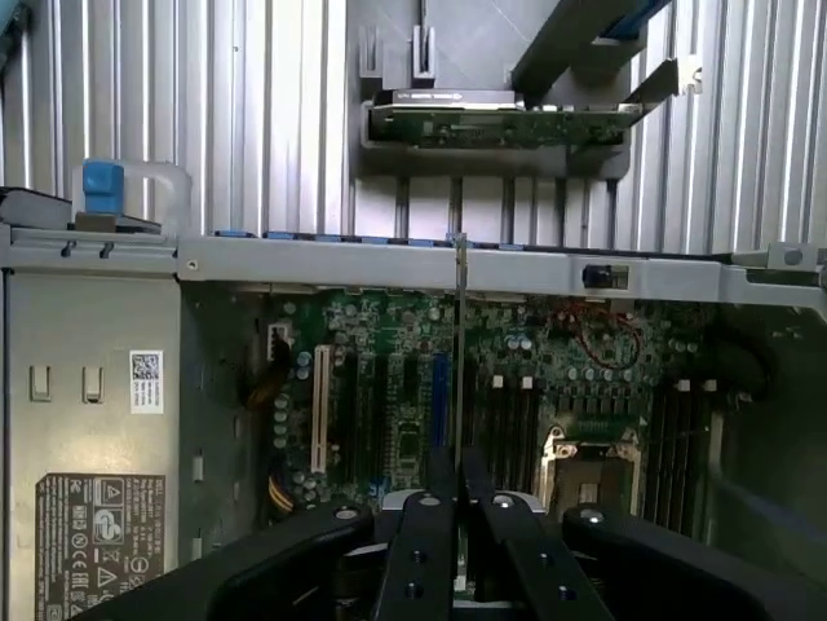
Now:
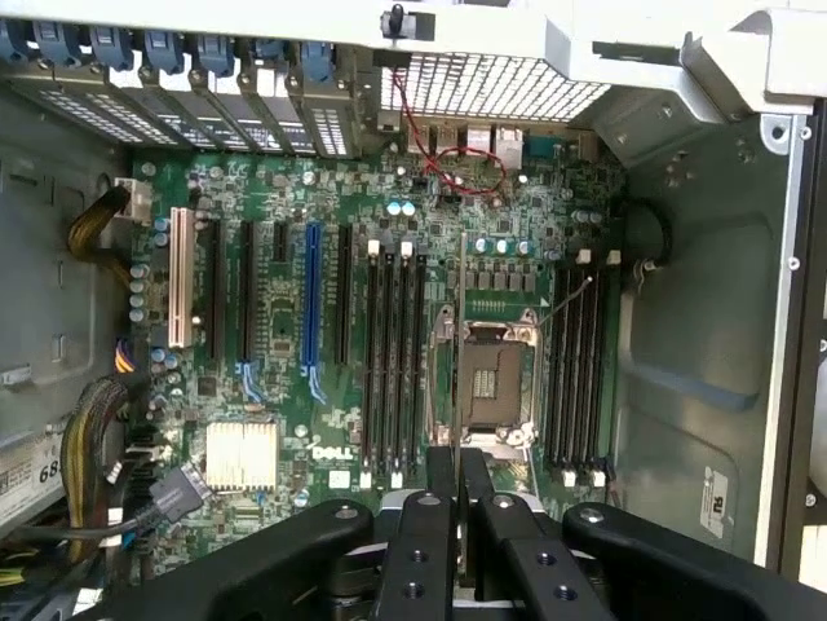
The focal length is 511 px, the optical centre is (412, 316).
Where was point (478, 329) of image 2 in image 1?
[584, 447]
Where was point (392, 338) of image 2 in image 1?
[507, 457]
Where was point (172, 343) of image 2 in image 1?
[314, 469]
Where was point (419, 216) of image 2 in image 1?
[533, 347]
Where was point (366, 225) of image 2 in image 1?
[485, 356]
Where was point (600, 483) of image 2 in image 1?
hidden
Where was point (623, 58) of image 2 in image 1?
[771, 283]
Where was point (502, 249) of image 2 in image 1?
[608, 376]
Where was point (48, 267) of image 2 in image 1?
[230, 425]
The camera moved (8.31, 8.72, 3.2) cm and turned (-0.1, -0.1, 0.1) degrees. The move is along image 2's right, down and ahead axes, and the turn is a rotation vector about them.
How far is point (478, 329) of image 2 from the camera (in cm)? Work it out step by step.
Same point in image 1: (584, 447)
Lens distortion: small
Without the rotation = (584, 447) rotated by (0.1, 0.1, -0.1) degrees = (585, 446)
Disparity in y = 446 − 329 = 117 px
Pixels from centre = 446 − 316 = 130 px
Depth = (focal length × move down − pixels from centre × move ahead) / disparity = (511 × 8.72 − 130 × 3.2) / 117 = (4455.92 − 416) / 117 = 4039.92 / 117 = 34.5 cm
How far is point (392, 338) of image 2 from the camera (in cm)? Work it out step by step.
Same point in image 1: (507, 457)
Lens distortion: small
Without the rotation = (507, 457) rotated by (0.1, 0.1, -0.1) degrees = (508, 456)
Disparity in y = 456 − 338 = 118 px
Pixels from centre = 456 − 316 = 140 px
Depth = (focal length × move down − pixels from centre × move ahead) / disparity = (511 × 8.72 − 140 × 3.2) / 118 = (4455.92 − 448) / 118 = 4007.92 / 118 = 34.0 cm
